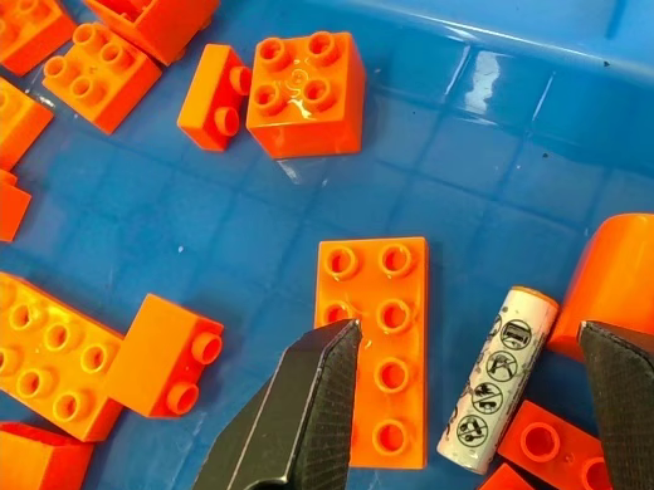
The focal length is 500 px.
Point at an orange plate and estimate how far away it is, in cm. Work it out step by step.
Location: (57, 352)
Endpoints: (25, 404), (77, 312)
Span in the image = √((77 - 25)² + (404 - 312)²) = 106 px
True span ≈ 3.2 cm
Depth = focal length × true span / span in the image = 500 × 3.2 / 106 = 15.1 cm
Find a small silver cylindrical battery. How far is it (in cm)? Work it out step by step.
Location: (521, 329)
Endpoints: (460, 464), (537, 292)
Span in the image = √((537 - 460)² + (464 - 292)²) = 188 px
True span ≈ 4.9 cm
Depth = focal length × true span / span in the image = 500 × 4.9 / 188 = 13.0 cm
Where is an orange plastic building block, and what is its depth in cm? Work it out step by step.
Location: (306, 101)
Endpoints: (306, 37), (306, 155)
Span in the image = 155 - 37 = 118 px
True span ≈ 3.6 cm
Depth = focal length × true span / span in the image = 500 × 3.6 / 118 = 15.3 cm
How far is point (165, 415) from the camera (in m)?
0.145
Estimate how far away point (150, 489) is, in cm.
15.0
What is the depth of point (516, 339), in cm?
13.0
